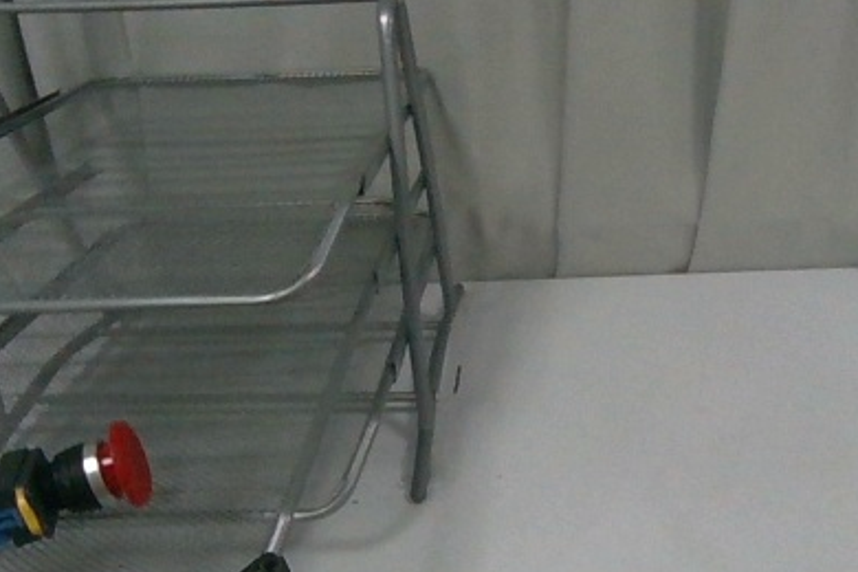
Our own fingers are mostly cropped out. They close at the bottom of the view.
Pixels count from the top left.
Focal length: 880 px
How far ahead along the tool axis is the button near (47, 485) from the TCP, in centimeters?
20.2 centimeters

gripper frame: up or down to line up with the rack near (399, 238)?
down

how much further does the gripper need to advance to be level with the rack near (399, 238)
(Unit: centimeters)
39.3 centimeters

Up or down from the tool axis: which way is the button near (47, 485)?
down

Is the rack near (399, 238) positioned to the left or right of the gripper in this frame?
left

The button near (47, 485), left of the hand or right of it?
left

